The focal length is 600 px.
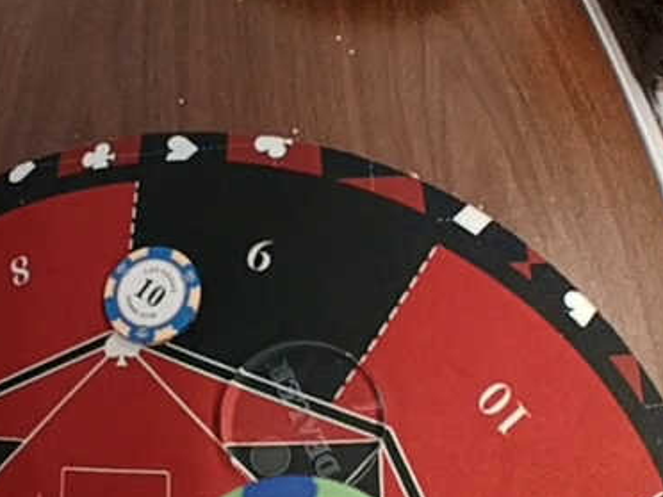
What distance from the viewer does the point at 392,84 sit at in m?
0.28

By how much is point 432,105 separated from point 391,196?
5.5 cm

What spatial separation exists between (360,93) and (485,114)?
0.06 meters

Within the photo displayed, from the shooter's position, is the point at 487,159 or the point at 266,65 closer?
the point at 487,159

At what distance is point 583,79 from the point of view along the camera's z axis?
0.28m

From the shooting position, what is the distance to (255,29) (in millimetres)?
300

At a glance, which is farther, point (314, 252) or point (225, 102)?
point (225, 102)

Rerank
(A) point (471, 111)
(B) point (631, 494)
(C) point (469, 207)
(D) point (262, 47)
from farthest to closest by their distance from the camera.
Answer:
(D) point (262, 47)
(A) point (471, 111)
(C) point (469, 207)
(B) point (631, 494)

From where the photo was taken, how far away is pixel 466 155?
26.4 cm

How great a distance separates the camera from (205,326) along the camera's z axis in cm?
23.3

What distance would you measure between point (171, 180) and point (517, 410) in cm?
17.5

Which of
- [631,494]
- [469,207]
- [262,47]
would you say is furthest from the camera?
[262,47]

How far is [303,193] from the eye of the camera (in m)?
0.26

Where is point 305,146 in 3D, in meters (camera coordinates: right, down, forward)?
(-0.011, -0.045, 0.265)

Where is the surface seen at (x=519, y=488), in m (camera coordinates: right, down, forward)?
(0.071, 0.088, 0.204)

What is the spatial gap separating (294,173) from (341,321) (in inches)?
2.74

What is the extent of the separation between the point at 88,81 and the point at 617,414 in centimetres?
29.6

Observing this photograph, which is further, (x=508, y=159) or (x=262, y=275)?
(x=508, y=159)

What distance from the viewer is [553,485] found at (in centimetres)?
20.4

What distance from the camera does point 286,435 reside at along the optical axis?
8.44 inches

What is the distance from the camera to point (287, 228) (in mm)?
249

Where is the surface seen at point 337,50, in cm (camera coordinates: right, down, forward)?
(0.4, -9.9, 29.2)
